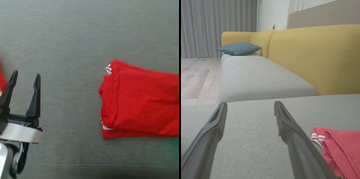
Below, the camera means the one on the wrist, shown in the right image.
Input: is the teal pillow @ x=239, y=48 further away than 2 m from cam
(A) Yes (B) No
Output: (B)
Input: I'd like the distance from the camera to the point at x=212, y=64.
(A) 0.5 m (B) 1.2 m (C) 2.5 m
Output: (C)
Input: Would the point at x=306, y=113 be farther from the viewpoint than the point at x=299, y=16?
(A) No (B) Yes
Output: (A)
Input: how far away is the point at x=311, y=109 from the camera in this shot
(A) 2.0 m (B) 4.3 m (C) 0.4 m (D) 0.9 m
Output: (C)
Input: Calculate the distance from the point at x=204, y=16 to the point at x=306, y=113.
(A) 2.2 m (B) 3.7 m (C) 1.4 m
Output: (B)
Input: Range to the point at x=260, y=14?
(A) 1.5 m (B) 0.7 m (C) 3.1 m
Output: (C)
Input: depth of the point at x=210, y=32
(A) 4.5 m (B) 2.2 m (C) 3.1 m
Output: (C)
